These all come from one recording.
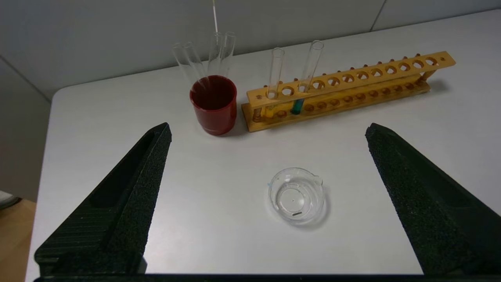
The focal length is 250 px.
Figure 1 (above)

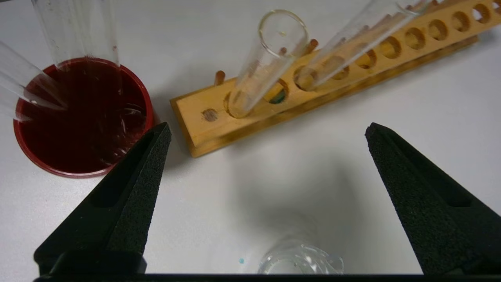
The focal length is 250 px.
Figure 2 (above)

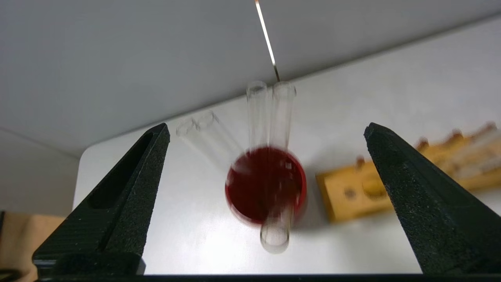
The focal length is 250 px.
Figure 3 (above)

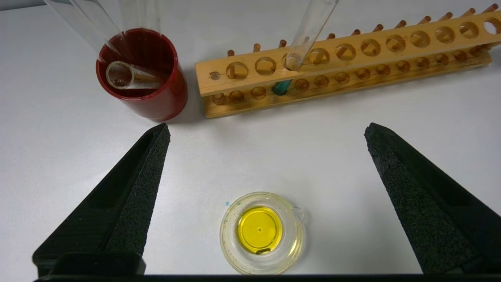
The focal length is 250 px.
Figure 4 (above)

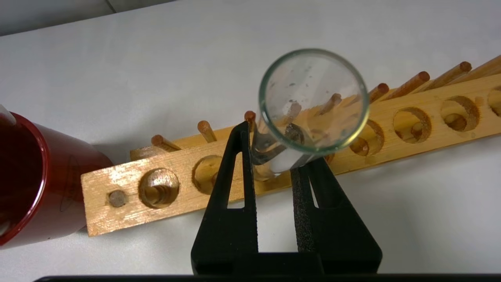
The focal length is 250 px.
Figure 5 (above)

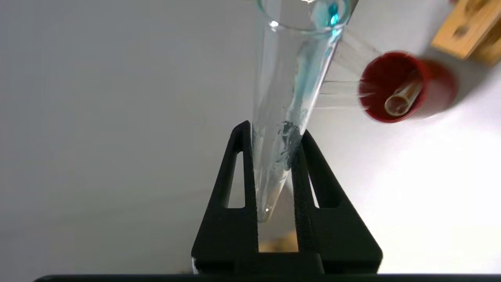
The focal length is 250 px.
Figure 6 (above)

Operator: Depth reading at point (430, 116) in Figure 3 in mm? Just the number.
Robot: 318
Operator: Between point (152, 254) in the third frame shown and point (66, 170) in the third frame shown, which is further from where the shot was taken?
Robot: point (66, 170) in the third frame shown
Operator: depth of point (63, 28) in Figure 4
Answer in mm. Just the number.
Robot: 364
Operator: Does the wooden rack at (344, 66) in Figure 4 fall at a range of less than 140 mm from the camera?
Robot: No
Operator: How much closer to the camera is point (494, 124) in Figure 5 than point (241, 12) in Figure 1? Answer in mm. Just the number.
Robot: 384
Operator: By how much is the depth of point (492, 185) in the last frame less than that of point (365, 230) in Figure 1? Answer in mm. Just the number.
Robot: 125
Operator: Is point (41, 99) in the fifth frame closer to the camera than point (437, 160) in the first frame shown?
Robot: Yes
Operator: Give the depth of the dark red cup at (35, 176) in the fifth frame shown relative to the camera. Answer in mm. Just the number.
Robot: 139
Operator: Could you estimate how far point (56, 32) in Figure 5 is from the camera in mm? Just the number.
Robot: 264
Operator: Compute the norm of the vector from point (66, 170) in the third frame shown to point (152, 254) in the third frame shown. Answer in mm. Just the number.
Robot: 330
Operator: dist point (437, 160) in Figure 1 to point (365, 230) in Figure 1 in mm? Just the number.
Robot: 210
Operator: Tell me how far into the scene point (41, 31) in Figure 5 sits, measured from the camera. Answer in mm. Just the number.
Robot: 265
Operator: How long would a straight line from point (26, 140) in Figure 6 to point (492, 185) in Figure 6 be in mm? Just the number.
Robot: 586
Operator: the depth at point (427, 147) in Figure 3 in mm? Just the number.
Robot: 239
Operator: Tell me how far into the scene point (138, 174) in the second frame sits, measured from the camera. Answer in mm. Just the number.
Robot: 86
